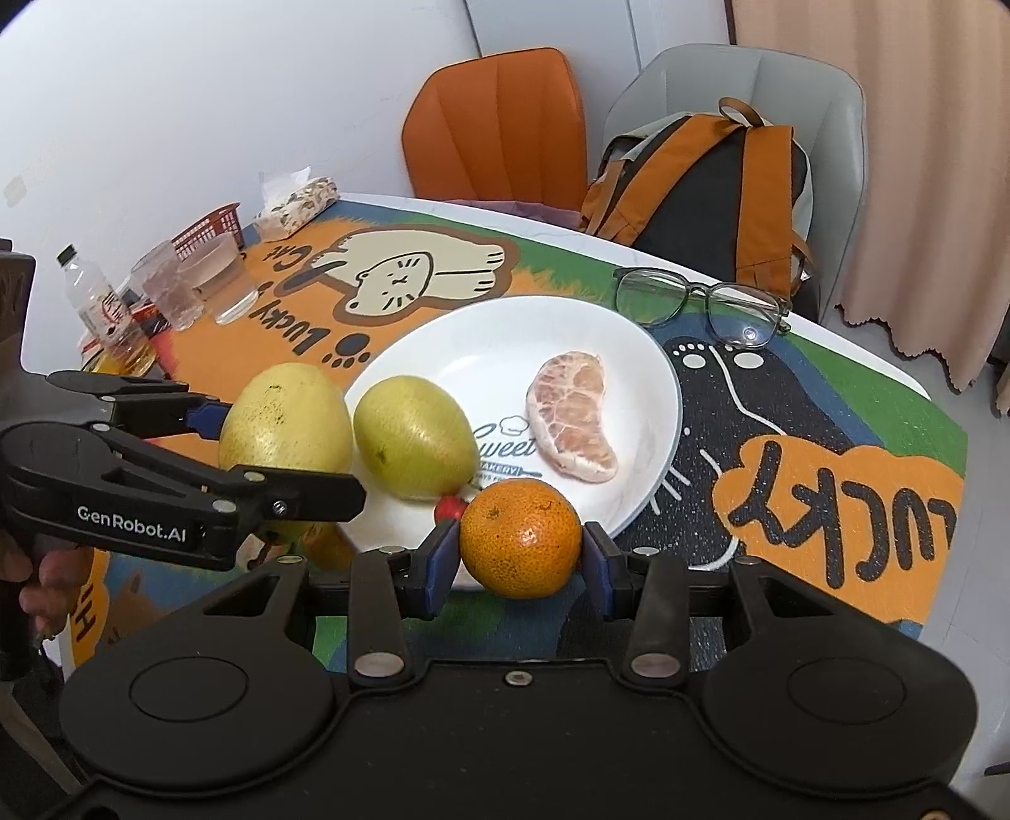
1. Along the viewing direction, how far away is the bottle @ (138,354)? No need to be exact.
The bottle @ (138,354) has a depth from the camera of 0.51 meters.
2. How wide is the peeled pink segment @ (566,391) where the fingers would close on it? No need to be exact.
The width of the peeled pink segment @ (566,391) is 0.04 meters.
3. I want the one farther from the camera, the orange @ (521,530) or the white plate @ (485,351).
Of the two, the orange @ (521,530) and the white plate @ (485,351), the farther is the white plate.
